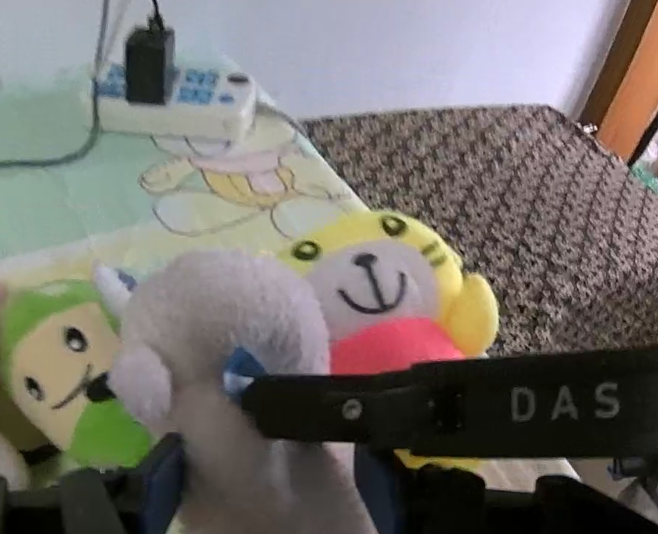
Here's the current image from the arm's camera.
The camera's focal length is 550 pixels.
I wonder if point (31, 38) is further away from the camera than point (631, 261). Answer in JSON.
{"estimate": false}

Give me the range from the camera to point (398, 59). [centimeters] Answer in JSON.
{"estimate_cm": 81}

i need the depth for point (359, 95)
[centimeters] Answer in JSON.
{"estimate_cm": 82}

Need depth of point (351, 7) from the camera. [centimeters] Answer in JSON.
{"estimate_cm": 70}

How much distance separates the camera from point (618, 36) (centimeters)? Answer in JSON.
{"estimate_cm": 102}

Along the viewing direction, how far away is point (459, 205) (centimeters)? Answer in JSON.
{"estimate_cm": 73}

